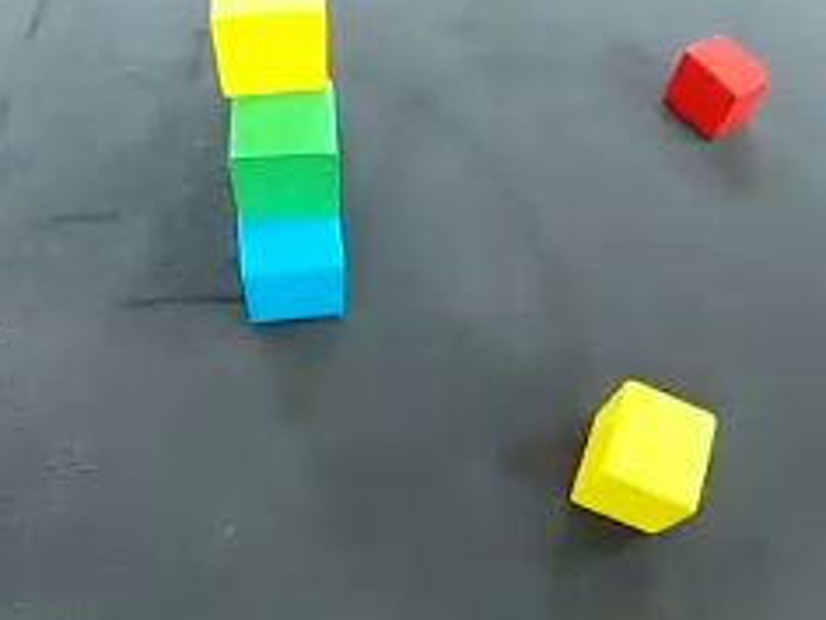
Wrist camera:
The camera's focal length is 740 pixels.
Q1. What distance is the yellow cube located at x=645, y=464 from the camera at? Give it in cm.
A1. ~19.2 centimetres

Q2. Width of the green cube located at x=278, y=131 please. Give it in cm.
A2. ~2.9 centimetres

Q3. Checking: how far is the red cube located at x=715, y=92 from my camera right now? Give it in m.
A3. ~0.258 metres

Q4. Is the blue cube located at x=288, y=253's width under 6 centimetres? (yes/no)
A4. Yes

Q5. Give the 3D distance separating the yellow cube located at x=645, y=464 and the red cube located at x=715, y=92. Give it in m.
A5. ~0.170 metres

